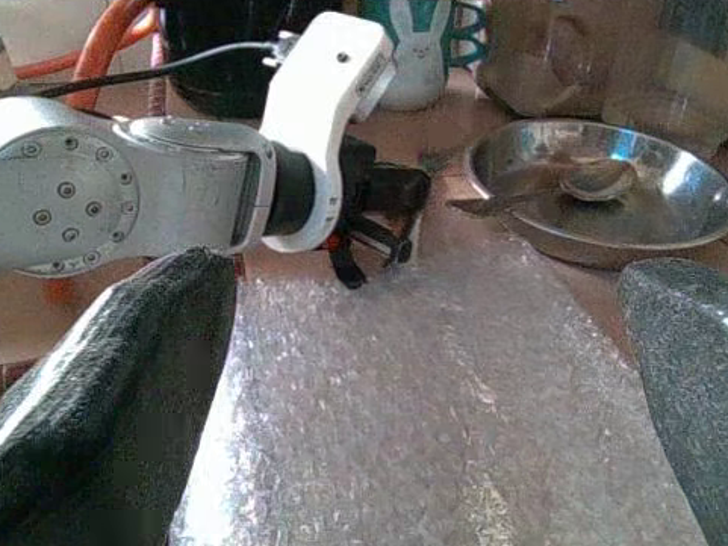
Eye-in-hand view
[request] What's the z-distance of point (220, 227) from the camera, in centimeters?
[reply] 26.5 cm
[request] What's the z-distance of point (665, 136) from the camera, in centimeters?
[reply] 43.3 cm
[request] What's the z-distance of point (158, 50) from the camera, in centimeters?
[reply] 54.6 cm
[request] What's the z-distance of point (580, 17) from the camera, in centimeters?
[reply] 43.9 cm
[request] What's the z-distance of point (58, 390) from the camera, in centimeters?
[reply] 6.2 cm
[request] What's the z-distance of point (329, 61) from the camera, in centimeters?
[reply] 29.3 cm
